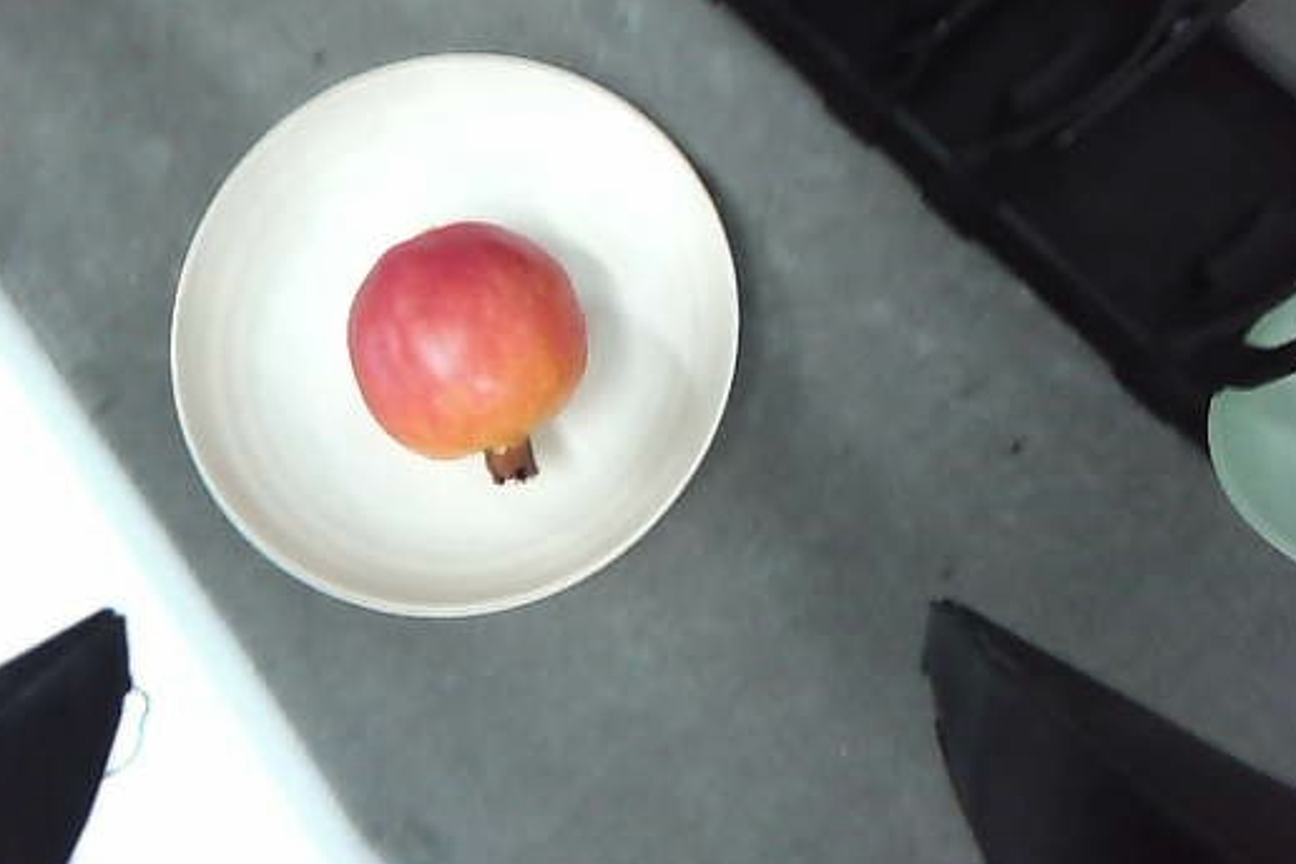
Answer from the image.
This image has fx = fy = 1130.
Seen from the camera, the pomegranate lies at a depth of 34.9 centimeters.
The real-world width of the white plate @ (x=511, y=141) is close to 20.3 centimeters.
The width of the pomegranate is 7.6 centimeters.
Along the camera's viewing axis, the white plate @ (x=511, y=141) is 43.2 centimeters out.
